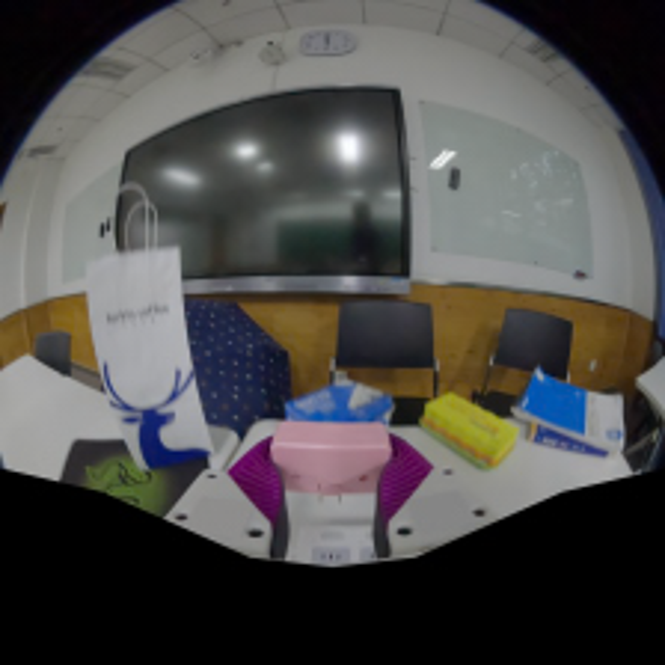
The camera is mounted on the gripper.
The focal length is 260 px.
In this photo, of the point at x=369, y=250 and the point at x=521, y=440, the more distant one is the point at x=369, y=250.
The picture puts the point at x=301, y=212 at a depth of 112.6cm.
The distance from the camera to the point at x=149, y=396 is 25.1cm.
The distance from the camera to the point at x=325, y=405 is 31.7cm.
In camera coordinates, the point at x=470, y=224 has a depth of 118.3cm.
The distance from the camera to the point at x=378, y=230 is 113.5cm.
